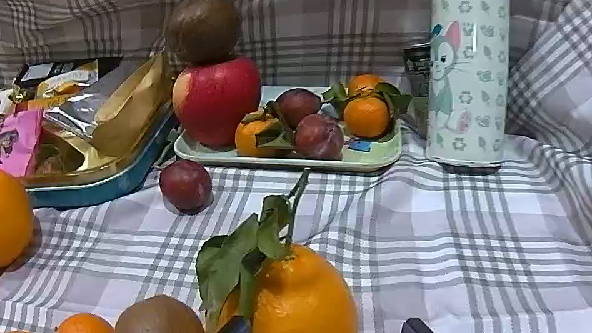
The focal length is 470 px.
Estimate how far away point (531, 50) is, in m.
0.35
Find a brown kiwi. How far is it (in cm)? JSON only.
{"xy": [158, 320], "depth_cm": 18.7}
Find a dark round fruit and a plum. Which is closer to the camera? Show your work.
Dark round fruit: pixel (186, 185), depth ≈ 31.1 cm
Plum: pixel (318, 134), depth ≈ 34.5 cm
Depths: 31.1 < 34.5
Closer: dark round fruit
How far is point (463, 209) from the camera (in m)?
0.32
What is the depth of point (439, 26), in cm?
33.2
